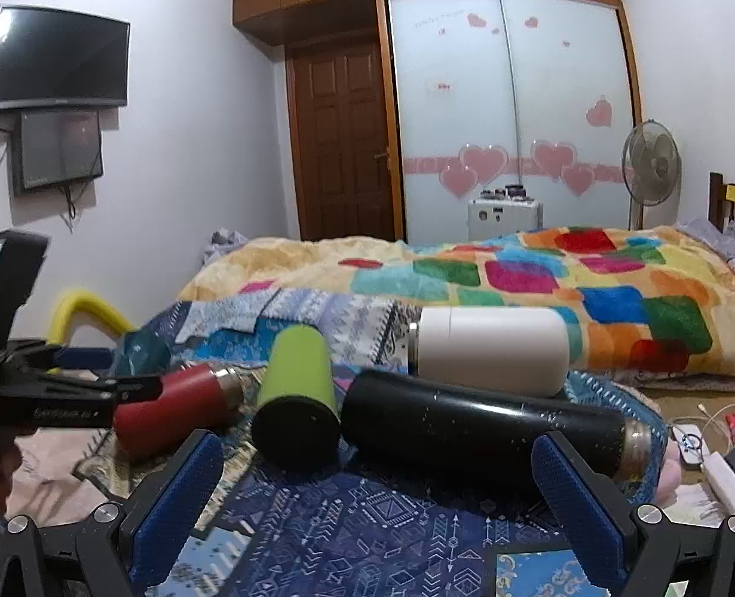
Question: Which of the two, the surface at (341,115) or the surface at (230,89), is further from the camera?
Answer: The surface at (341,115).

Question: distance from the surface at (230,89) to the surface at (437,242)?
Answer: Roughly 1.71 m.

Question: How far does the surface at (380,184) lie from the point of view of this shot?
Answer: Roughly 2.73 m.

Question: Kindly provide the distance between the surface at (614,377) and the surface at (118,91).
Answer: Roughly 1.90 m.

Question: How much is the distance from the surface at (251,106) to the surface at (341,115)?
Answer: Roughly 0.70 m.

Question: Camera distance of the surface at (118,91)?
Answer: Roughly 1.11 m.

